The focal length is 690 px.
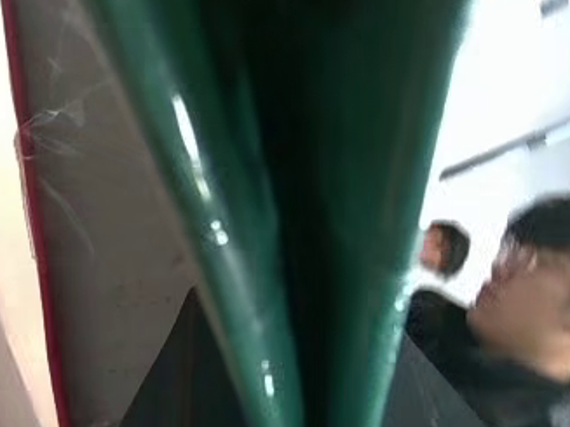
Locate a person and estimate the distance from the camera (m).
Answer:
(549, 312), 0.923 m

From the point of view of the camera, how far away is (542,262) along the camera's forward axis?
932mm

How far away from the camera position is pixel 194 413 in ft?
0.214

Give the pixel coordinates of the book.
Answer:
[339,155]

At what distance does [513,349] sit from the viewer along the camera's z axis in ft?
3.066

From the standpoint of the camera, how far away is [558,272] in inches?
36.45
